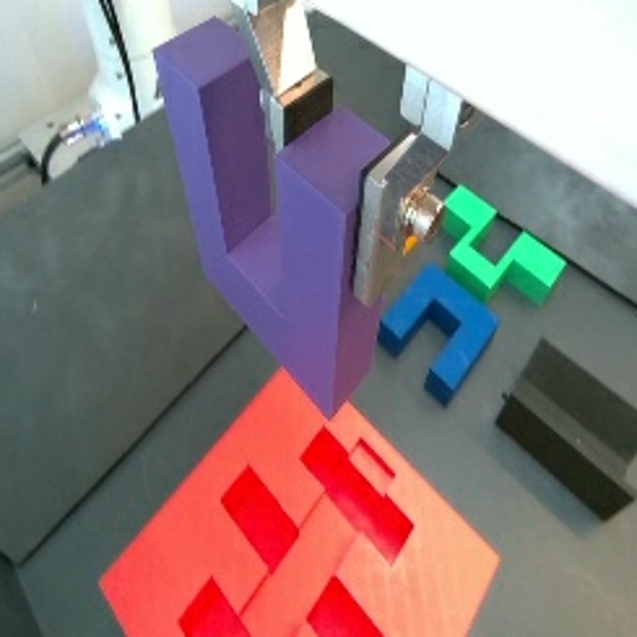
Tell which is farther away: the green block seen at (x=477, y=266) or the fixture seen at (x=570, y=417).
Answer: the green block
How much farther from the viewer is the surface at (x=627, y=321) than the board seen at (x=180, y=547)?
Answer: about 18.5 cm
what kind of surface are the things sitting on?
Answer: a dark grey flat surface
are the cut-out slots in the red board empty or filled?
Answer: empty
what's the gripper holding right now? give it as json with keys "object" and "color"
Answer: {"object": "u-shaped block", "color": "purple"}
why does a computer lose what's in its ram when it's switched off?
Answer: ordinary ram needs constant power to hold its data, so the contents vanish when the power goes.
